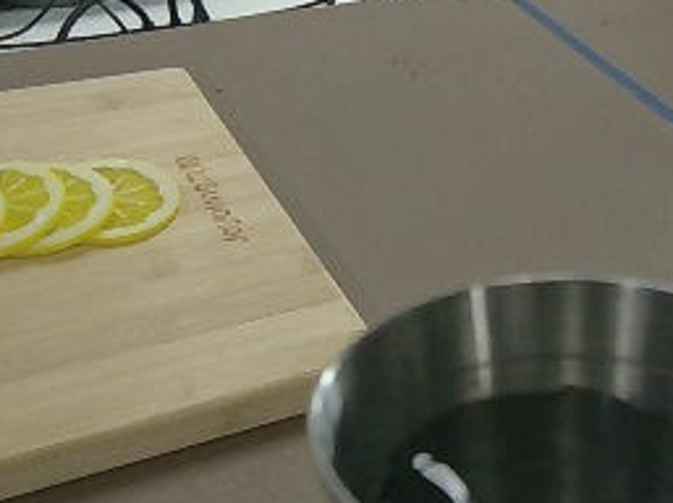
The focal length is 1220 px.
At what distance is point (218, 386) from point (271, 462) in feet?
0.10

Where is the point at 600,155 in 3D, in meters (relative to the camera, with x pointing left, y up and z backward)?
(-0.131, 0.047, -0.595)

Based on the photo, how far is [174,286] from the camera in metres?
0.47

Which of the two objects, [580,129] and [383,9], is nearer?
[580,129]

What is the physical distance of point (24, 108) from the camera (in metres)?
0.57

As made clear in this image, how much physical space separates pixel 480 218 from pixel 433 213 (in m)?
0.02

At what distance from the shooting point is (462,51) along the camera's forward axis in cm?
68.4

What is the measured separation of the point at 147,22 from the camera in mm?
773

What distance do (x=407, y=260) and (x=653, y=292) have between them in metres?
0.37

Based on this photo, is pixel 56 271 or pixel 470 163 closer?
pixel 56 271

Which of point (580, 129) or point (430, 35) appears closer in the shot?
point (580, 129)

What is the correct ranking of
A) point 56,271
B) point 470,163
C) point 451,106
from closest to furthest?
1. point 56,271
2. point 470,163
3. point 451,106

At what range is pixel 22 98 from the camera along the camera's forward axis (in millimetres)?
582

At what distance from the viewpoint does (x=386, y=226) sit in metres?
0.54

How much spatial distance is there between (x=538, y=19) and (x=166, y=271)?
1.130ft

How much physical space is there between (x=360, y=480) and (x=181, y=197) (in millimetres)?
388

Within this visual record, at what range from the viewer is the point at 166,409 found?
1.367 ft

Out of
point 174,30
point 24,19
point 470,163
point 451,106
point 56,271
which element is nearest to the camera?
point 56,271

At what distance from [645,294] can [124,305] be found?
1.087 feet

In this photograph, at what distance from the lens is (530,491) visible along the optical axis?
0.15 m

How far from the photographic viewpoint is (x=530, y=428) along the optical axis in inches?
5.96

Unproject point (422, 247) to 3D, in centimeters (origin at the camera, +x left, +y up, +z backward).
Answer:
(-3.7, 0.2, -52.7)

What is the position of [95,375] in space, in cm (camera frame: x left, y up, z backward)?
(8.0, -4.1, -42.8)
